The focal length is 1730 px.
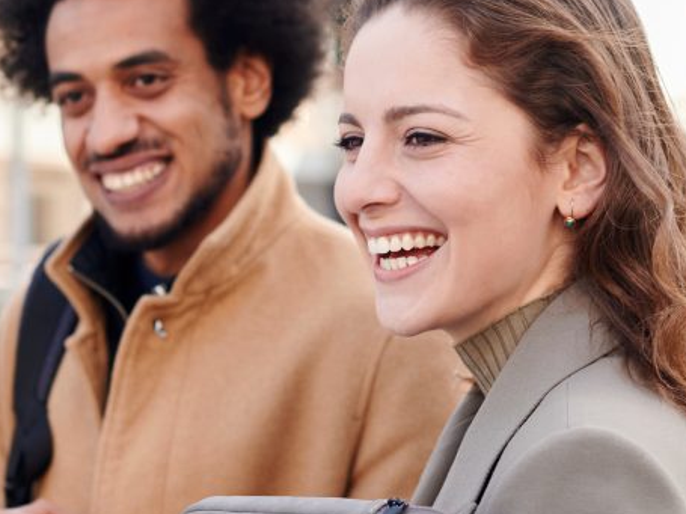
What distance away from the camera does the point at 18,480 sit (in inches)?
99.5

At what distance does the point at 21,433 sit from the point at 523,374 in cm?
106

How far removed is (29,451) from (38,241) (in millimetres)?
44941

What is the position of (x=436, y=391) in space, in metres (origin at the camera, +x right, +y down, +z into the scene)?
(0.13, 0.18, 2.35)

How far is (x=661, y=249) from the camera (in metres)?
1.76

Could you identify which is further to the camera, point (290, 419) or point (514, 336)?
point (290, 419)

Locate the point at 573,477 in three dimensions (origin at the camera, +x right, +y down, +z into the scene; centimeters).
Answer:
(20, 19, 152)

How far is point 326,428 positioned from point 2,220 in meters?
48.0

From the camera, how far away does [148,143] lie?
2.49 meters

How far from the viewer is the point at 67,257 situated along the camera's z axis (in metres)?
2.55

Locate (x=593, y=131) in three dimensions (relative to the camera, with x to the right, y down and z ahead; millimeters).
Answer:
(257, -128, 1788)

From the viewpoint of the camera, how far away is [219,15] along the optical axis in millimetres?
2631

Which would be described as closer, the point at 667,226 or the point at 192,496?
the point at 667,226

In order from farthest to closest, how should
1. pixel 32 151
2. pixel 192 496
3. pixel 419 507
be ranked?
pixel 32 151
pixel 192 496
pixel 419 507

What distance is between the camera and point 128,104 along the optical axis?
2.49m

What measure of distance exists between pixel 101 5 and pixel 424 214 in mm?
949

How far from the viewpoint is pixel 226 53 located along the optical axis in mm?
2632

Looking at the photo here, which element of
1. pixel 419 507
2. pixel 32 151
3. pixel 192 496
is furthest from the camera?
pixel 32 151

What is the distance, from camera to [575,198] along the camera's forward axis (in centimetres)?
178

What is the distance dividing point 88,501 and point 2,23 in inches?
37.6

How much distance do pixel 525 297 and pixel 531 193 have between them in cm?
11

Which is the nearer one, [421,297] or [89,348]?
[421,297]

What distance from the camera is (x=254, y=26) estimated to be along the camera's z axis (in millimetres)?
2683
